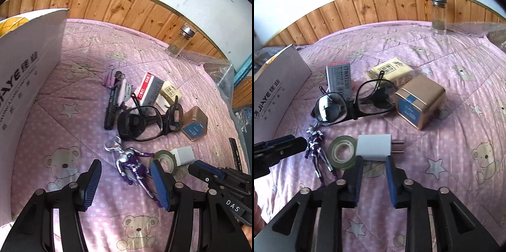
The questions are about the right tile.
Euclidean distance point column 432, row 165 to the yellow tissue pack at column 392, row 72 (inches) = 6.4
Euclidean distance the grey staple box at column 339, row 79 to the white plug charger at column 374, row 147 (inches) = 4.8
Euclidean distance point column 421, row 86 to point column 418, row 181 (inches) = 4.6
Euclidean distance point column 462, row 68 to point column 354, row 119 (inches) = 10.5
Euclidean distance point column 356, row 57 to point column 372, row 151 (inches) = 10.7
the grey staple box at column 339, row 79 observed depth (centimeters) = 17.4
